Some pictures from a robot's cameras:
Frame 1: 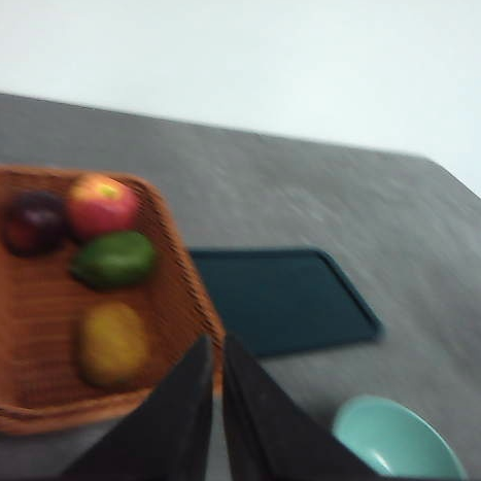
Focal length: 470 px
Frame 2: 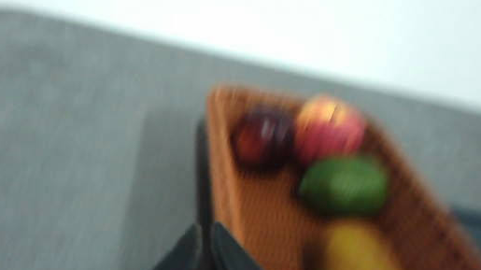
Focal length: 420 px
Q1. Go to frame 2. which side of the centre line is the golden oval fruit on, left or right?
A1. right

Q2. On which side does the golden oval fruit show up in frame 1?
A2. left

